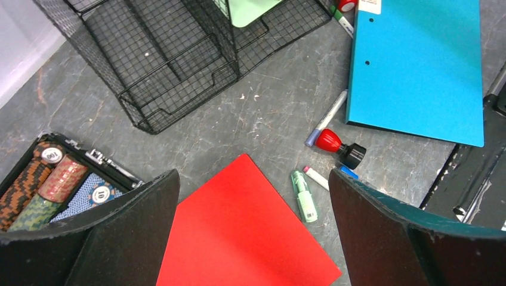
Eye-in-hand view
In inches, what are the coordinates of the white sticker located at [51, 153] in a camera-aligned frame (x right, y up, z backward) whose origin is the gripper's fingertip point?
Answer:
(-13.2, 0.1, -10.6)
